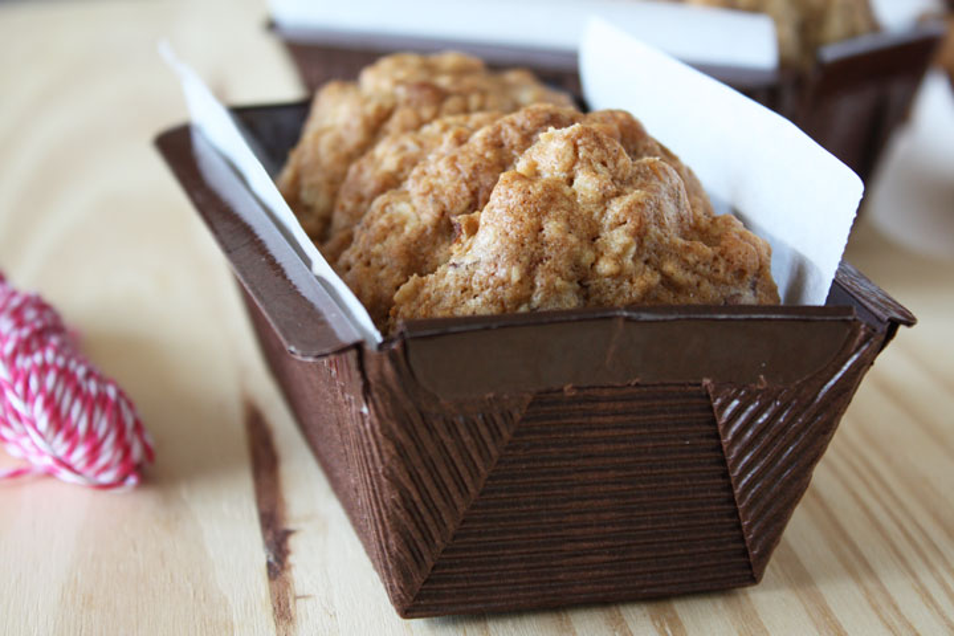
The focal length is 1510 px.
Question: Depth of the white parchment paper liner near x=734, y=154 from the viewer? (Unit: centimeters)
Answer: 24.9cm.

Question: distance camera the dark brown baking mold near x=545, y=422
(Unit: centimeters)
Answer: 21.5cm.

Question: dist the golden brown baked cookie near x=467, y=188 to the white parchment paper liner near x=734, y=154? (Unit: centimeters)
Answer: 4.5cm.

Question: What distance is the spot at x=476, y=490 from the camera at? (Unit: centimeters)
Answer: 22.0cm.

Question: What distance separates the spot at x=614, y=289 from the dark brown baking mold near x=545, y=422? (Unit: centimeters)
Answer: 2.3cm.

Question: From the viewpoint of this shot, is the golden brown baked cookie near x=467, y=188 under 10cm away? Write 1 for yes and 0 for no.
Answer: 0

Question: Distance of the spot at x=501, y=482 from camera < 10cm? Write 1 for yes and 0 for no.
Answer: 0

